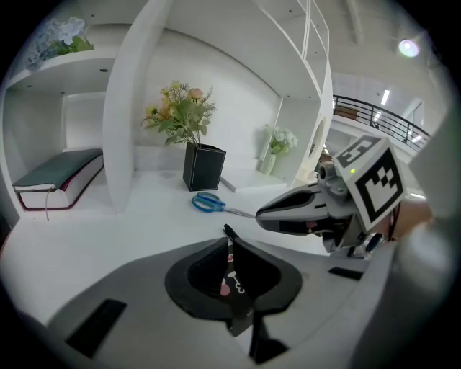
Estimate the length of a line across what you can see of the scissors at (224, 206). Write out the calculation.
Real span ~ 12.7 cm
Edge pixels: (192, 199), (244, 211)
Apparent span = sqrt((244 - 192)**2 + (211 - 199)**2) = 53 px
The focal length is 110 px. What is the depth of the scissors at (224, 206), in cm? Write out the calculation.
Depth = focal length * real span / apparent span = 110 * 12.7 / 53 = 26.4 cm
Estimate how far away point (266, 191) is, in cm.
42.4
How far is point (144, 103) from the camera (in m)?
0.237
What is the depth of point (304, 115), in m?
0.468
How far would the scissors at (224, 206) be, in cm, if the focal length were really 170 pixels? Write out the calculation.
Depth = focal length * real span / apparent span = 170 * 12.7 / 53 = 40.7 cm
